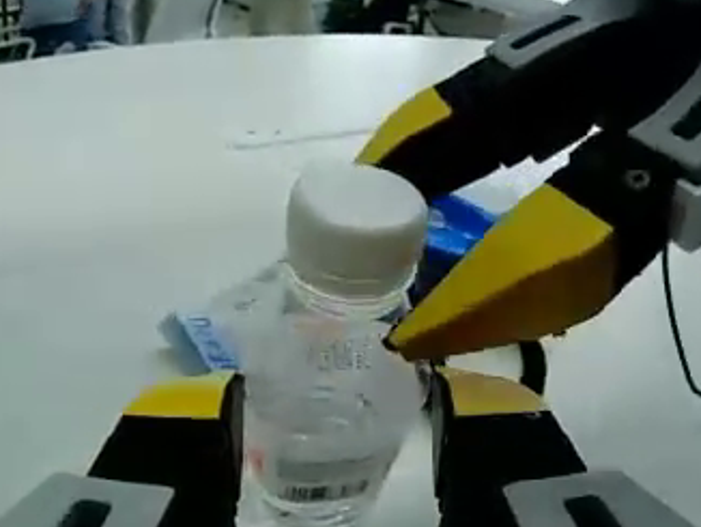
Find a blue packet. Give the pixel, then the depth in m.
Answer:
(203, 338), 0.261 m

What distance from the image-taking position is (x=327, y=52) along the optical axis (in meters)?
0.945

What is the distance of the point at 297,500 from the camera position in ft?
0.456

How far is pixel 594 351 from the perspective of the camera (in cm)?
31.3

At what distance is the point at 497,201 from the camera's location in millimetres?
479

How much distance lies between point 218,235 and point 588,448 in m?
0.325

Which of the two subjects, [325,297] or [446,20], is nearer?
[325,297]

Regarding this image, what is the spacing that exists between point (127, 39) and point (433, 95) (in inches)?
111.64

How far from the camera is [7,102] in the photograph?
55.1 cm

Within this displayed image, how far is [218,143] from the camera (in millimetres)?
513

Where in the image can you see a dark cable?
(671, 317)

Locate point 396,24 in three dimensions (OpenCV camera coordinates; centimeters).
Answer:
(31.3, -148.3, 257.2)

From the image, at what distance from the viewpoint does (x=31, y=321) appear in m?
0.261

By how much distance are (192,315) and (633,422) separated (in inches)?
12.03

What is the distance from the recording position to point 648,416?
0.263m

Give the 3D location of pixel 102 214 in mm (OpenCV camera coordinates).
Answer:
(-227, -38, 371)

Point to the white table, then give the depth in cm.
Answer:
(82, 194), 38.8 cm

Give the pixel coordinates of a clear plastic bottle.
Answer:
[332, 375]

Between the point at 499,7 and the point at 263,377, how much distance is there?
10.351ft

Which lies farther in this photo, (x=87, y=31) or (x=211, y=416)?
(x=87, y=31)

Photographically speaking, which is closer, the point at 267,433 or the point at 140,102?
the point at 267,433
